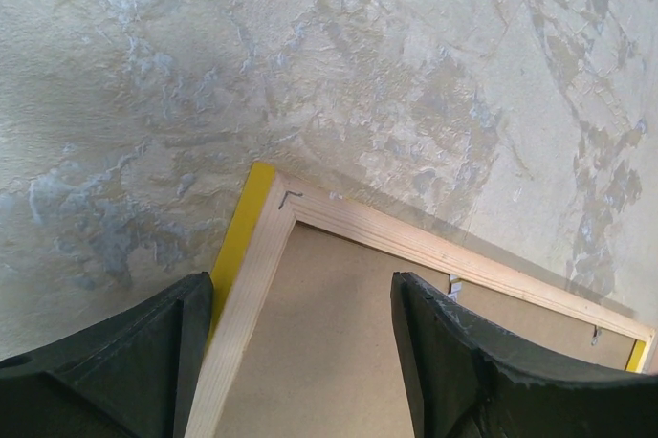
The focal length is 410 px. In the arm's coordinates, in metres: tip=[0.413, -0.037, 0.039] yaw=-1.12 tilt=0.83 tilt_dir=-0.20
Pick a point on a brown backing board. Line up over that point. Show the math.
Brown backing board: at (334, 351)
Spot straight below the gripper: (282, 269)
Gap right in the picture ~ 0.030 m
Gap up in the picture ~ -0.048 m
Picture right, in the arm's axes = (cos(yaw), sin(yaw)) = (cos(-1.12), sin(-1.12)) = (0.436, -0.900)
Picture up, in the arm's axes = (-sin(yaw), cos(yaw)) = (0.900, 0.436)
Move = gap right * picture right + gap up * picture up = 0.030 * (0.436, -0.900) + (-0.048) * (0.900, 0.436) = (-0.030, -0.048) m
New position = tip + move = (0.413, -0.037) + (-0.030, -0.048) = (0.383, -0.085) m
Distance to move = sqrt((-0.030)**2 + (-0.048)**2) = 0.057 m
Lined up before moving (within 0.02 m)? 0.057 >= 0.02, so no
